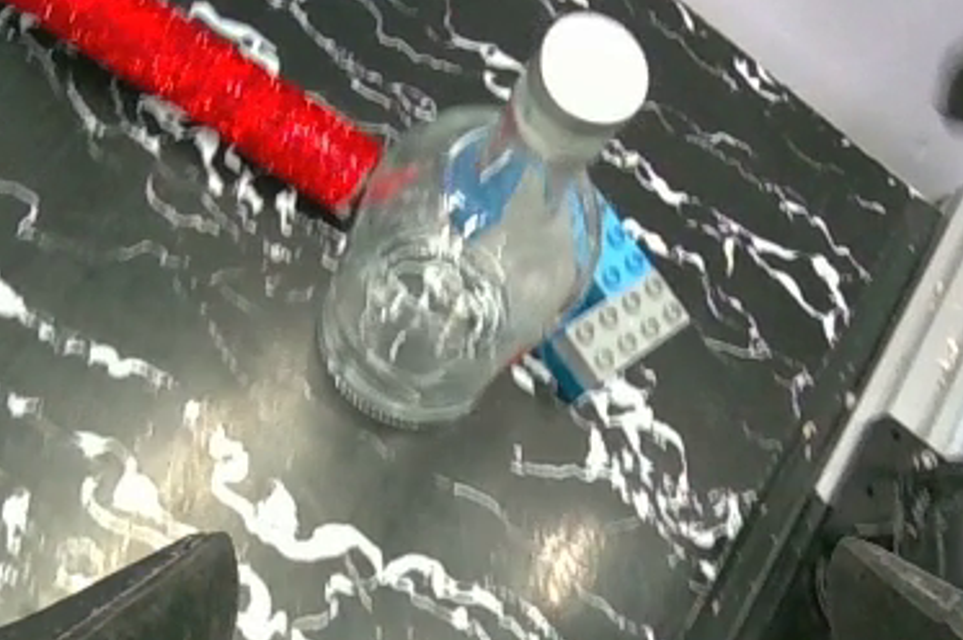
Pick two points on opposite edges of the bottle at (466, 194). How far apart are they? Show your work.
Actual size ≈ 8.7 cm
Endpoints: (407, 135), (575, 303)
Size in the image = √((575 − 407)² + (303 − 135)²) = 238 px
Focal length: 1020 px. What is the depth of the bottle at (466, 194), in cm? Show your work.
Distance from the camera = focal length × actual size ÷ size in the image = 1020 × 8.7 ÷ 238 = 37.3 cm
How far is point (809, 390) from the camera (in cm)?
57.7
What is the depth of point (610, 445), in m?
0.53
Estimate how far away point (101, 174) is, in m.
0.47
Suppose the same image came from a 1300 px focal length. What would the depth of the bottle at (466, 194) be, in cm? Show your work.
Distance from the camera = focal length × actual size ÷ size in the image = 1300 × 8.7 ÷ 238 = 47.5 cm
